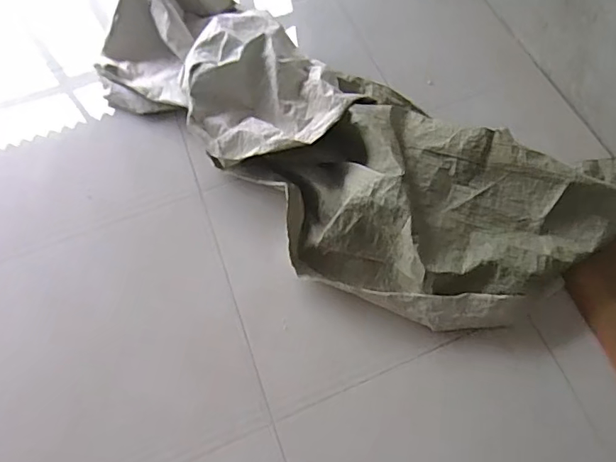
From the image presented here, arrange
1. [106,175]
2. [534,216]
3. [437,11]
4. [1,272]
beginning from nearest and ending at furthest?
1. [534,216]
2. [1,272]
3. [106,175]
4. [437,11]

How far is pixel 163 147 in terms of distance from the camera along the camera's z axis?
1852 millimetres

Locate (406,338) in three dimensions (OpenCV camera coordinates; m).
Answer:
(0.274, 0.296, 1.431)

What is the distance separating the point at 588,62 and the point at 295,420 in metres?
1.397

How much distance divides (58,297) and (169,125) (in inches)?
25.98

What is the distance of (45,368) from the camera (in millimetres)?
1538

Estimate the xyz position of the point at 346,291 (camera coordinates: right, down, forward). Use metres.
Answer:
(0.113, 0.168, 1.472)

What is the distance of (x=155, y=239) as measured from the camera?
5.528 ft

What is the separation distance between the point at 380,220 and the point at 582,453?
794mm

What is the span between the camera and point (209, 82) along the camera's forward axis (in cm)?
169.6

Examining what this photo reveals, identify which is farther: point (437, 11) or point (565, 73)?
point (437, 11)

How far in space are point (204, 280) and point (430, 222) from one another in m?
0.694

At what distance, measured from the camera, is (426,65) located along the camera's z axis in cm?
244.9

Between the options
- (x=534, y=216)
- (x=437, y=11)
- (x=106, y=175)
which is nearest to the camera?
(x=534, y=216)

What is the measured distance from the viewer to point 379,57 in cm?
262.2

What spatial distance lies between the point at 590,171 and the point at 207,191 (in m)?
1.221

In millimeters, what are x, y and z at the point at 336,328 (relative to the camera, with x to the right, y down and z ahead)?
(82, 269, 1467)

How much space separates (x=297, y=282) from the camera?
148.9 cm

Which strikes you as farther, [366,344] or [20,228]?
[20,228]

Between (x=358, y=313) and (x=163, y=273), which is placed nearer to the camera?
(x=358, y=313)

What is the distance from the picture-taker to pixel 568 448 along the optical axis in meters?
1.313

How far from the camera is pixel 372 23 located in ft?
8.462

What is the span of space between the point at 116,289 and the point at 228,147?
541 millimetres
